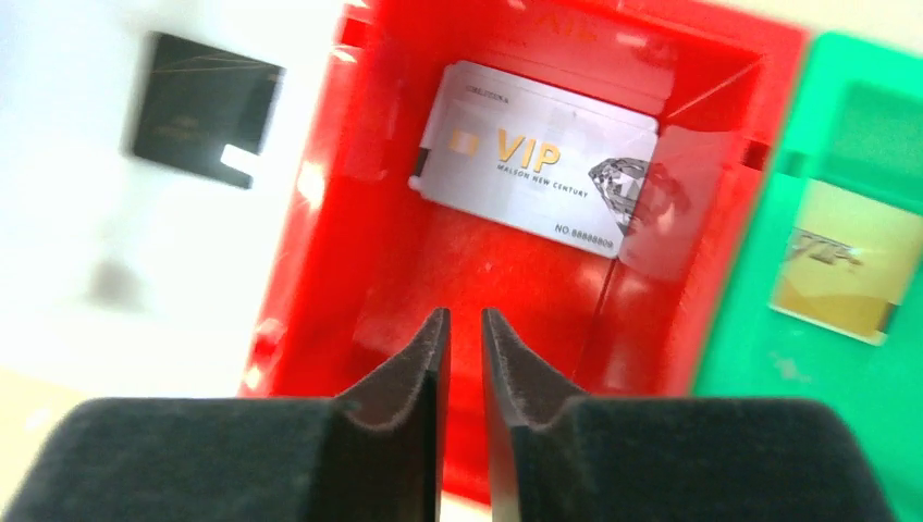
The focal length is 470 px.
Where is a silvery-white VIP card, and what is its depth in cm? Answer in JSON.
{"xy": [538, 158], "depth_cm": 19.3}
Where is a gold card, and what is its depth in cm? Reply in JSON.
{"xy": [844, 273], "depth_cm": 19.3}
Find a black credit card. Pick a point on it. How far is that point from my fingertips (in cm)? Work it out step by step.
Where the fingertips would meet: pixel (465, 317), depth ≈ 15.0 cm
Black credit card: pixel (200, 109), depth ≈ 20.0 cm
Forward = object depth - fingertip depth = 20.0 - 15.0 = 5.0 cm
Right of the fingertips ≈ -11.3 cm
Down from the fingertips ≈ -8.3 cm
Total distance = √(forward² + right² + down²) = √(5.0² + (-11.3)² + (-8.3)²) = 14.9 cm
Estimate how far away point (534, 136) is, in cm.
19.2
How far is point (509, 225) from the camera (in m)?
0.196
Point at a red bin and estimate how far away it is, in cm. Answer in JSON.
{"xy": [360, 273], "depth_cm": 18.0}
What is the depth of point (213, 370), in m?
0.213
